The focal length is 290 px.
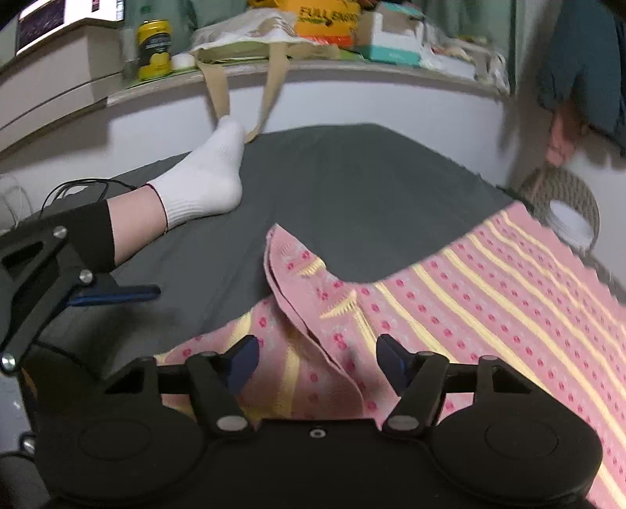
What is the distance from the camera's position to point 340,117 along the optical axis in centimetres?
59.1

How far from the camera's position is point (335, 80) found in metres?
0.526

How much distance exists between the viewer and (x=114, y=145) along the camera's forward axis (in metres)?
0.378

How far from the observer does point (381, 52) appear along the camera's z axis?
0.610m

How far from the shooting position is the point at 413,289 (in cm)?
24.3

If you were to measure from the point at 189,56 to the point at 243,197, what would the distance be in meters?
0.377

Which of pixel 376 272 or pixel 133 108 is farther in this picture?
pixel 133 108

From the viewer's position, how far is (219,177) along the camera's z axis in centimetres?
32.5

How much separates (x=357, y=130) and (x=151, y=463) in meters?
0.621

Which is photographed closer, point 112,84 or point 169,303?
point 169,303

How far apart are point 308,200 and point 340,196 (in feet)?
0.137

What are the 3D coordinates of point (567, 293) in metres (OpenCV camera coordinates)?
(0.290, 0.025, 0.245)

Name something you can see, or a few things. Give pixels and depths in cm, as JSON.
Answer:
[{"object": "pink striped sweater", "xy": [489, 305], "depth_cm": 23.4}, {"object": "grey bed", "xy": [344, 184], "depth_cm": 37.6}]

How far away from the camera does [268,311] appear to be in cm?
22.0

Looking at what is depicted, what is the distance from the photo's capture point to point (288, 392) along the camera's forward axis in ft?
0.566

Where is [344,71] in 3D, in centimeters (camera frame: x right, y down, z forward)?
(5.3, -43.8, 52.0)

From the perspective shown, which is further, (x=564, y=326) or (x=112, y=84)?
(x=112, y=84)

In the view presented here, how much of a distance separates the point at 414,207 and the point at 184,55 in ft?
1.718
